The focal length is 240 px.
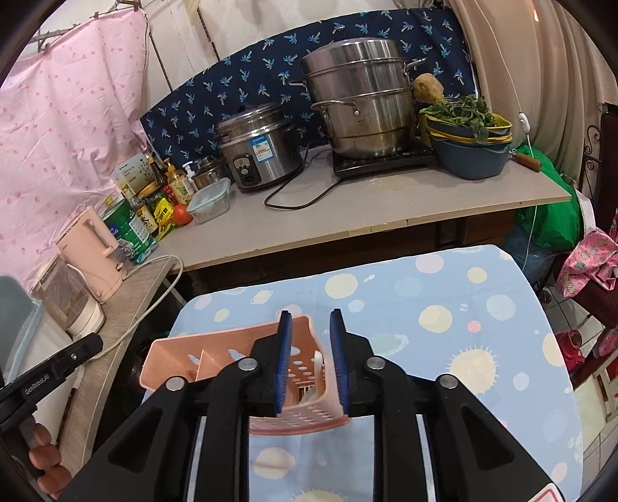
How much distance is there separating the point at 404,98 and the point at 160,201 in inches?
35.61

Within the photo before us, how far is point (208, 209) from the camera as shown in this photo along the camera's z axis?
0.672 m

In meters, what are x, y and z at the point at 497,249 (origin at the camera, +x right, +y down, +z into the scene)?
(0.332, -0.018, 0.331)

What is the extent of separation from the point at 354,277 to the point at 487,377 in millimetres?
262

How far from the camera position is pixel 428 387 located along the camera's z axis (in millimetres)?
67

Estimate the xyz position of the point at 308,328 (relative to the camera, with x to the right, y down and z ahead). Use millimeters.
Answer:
(-1, 54, 181)

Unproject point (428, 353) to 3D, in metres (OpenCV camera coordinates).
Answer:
(0.146, 0.116, 0.254)

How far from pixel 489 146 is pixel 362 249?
1.315ft

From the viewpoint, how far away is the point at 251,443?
0.230 meters

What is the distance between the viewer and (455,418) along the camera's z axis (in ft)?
0.154

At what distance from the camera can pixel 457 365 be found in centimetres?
22.6

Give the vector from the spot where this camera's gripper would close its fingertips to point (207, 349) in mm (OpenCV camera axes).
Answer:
(-107, 55, 88)

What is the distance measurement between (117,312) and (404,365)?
0.620 m

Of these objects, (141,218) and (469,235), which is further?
(141,218)

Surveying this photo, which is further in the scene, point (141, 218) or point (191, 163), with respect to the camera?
point (191, 163)

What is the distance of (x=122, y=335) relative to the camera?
36.6 cm

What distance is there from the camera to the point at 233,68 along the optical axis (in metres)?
0.673

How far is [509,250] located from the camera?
0.623 m

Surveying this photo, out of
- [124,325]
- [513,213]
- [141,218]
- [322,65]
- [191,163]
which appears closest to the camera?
[124,325]

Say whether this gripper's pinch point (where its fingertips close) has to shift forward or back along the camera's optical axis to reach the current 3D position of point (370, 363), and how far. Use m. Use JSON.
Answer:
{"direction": "back", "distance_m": 0.055}

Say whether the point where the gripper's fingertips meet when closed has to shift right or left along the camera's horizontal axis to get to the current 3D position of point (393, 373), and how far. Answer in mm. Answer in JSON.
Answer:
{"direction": "right", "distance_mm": 26}

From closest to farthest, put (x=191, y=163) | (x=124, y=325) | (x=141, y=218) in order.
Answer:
(x=124, y=325) → (x=141, y=218) → (x=191, y=163)

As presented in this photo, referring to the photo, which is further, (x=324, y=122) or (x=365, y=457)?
(x=324, y=122)

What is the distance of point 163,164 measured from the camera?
961mm

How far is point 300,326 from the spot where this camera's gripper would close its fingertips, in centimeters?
6.0

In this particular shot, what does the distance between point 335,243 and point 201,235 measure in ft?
1.263

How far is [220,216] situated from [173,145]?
595 mm
